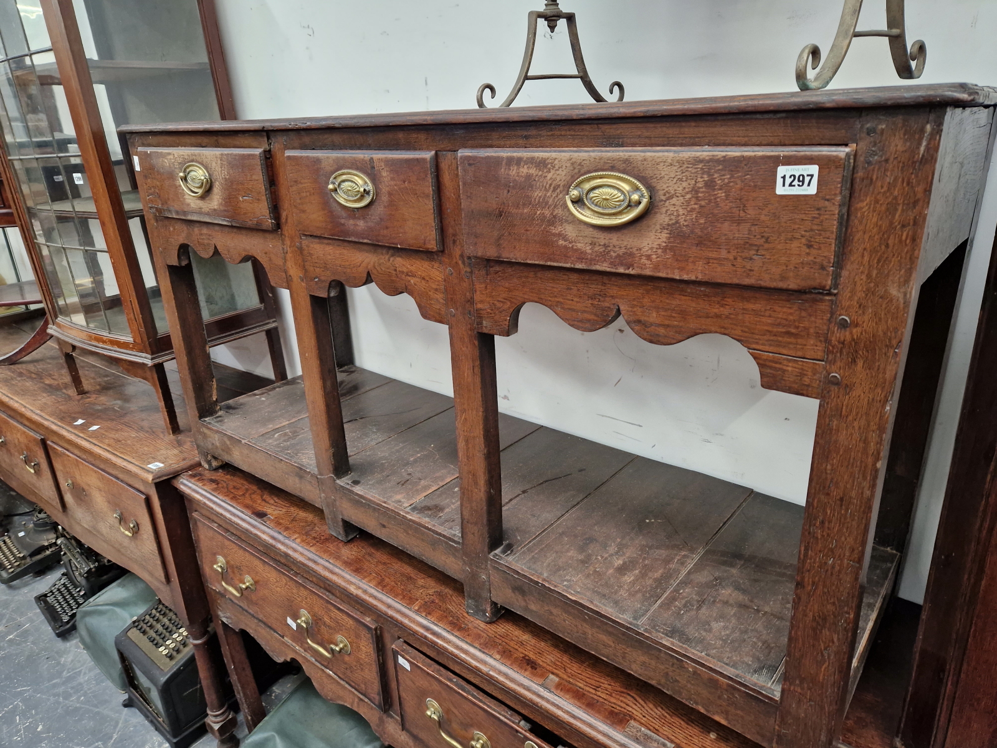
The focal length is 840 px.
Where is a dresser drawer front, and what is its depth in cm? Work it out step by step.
Position in the image: (674, 217)
Edge pixels: (462, 202), (839, 219)
Span in the image = √((839 − 462)² + (219 − 202)²) = 377 px
Physical span ≈ 42.2 cm
Distance from the camera = focal length × physical span ÷ span in the image = 840 × 42.2 ÷ 377 = 94.0 cm
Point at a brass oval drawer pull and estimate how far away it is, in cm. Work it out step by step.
Position in the image: (607, 199)
Edge pixels: (564, 199), (650, 199)
Span in the image = 650 − 564 = 86 px
Physical span ≈ 9.9 cm
Distance from the camera = focal length × physical span ÷ span in the image = 840 × 9.9 ÷ 86 = 96.7 cm
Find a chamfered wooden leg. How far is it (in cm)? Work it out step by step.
Position in the image: (473, 412)
Edge pixels: (448, 153), (488, 619)
Span in the image = √((488 − 448)² + (619 − 153)²) = 468 px
Physical span ≈ 69.4 cm
Distance from the camera = focal length × physical span ÷ span in the image = 840 × 69.4 ÷ 468 = 124.6 cm
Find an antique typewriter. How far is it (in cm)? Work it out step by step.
Position in the image: (75, 583)
Edge pixels: (50, 626), (95, 551)
Span in the image = √((95 − 50)² + (626 − 551)²) = 87 px
Physical span ≈ 27.8 cm
Distance from the camera = focal length × physical span ÷ span in the image = 840 × 27.8 ÷ 87 = 268.4 cm
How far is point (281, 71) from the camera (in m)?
2.015
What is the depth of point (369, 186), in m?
1.206
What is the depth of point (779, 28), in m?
1.284
